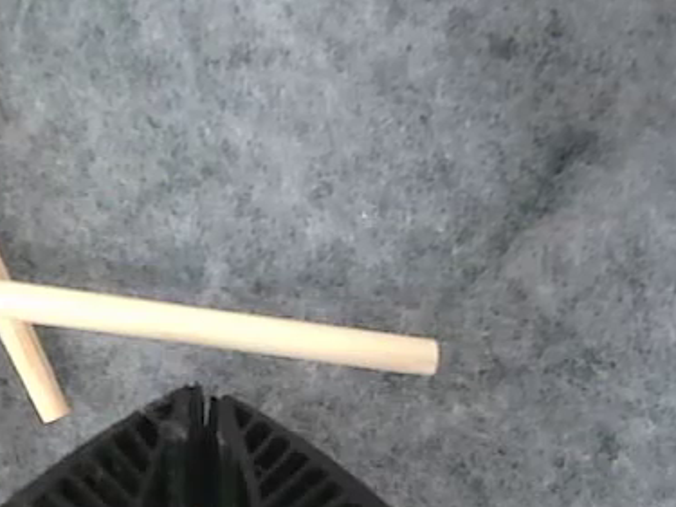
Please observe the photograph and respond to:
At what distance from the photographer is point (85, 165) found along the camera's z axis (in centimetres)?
13.7

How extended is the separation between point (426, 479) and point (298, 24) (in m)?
0.09

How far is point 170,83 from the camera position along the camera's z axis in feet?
0.47

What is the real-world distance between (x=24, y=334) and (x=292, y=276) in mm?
47

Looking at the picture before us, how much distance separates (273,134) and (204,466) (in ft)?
0.20

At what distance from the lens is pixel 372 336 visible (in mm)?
121

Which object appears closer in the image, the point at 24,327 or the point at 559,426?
the point at 24,327

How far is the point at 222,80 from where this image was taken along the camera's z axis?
0.14m

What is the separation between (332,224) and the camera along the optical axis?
0.487 ft

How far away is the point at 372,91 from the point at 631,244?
0.06 m

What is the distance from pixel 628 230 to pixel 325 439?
0.07 metres

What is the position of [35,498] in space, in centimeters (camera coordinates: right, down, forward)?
(-3.7, 3.0, 9.6)

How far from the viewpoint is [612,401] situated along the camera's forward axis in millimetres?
161

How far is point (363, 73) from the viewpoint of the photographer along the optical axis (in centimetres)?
15.2

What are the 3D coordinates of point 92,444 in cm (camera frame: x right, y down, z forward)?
(-3.3, 2.6, 10.7)

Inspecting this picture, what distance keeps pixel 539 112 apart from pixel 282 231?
56mm

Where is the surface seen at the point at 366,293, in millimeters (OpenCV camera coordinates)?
(5, 7, 149)

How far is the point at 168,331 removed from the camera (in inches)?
4.58

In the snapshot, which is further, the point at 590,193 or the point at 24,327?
the point at 590,193

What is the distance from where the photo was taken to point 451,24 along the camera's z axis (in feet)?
0.52
